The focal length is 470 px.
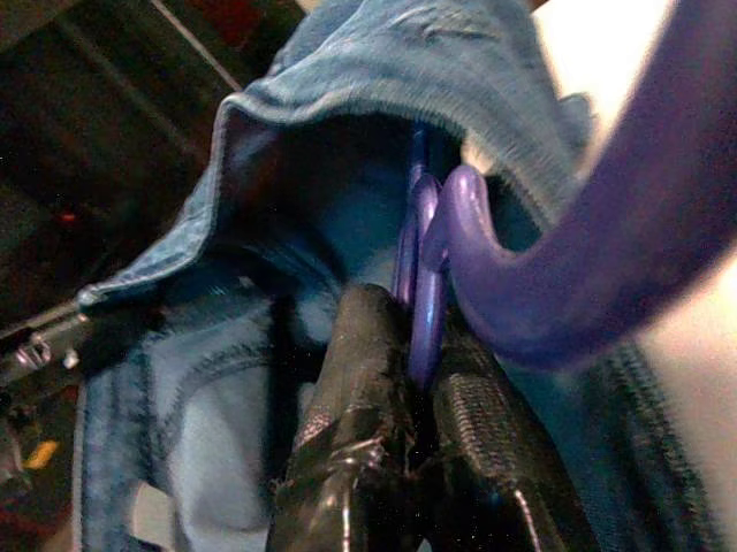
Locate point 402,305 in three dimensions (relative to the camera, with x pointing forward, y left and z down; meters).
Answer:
(0.085, -0.006, 0.006)

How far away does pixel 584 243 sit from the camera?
2.47 inches

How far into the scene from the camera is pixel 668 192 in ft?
0.191

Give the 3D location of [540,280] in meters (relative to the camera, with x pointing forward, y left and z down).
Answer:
(0.066, -0.025, 0.001)

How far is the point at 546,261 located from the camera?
66 mm

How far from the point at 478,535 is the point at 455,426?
12 mm

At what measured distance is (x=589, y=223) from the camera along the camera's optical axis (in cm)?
6.3

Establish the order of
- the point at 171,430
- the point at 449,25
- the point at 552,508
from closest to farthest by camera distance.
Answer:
1. the point at 552,508
2. the point at 449,25
3. the point at 171,430

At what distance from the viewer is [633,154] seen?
0.060m

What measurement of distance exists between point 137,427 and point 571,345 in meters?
0.198

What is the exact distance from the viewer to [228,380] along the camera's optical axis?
191 millimetres

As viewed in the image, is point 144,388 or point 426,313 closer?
point 426,313

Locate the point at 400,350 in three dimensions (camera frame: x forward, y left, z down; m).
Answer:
(0.069, -0.005, 0.011)

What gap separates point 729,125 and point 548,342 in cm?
3.4

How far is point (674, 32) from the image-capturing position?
5.9 cm

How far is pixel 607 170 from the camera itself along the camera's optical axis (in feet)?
0.205

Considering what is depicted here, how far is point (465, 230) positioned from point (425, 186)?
18 millimetres

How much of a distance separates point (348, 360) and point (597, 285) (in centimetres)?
3.5

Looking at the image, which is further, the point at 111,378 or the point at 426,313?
the point at 111,378

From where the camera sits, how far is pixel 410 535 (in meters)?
0.058

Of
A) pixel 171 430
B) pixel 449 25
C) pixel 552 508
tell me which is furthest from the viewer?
pixel 171 430

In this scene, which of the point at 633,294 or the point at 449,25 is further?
the point at 449,25
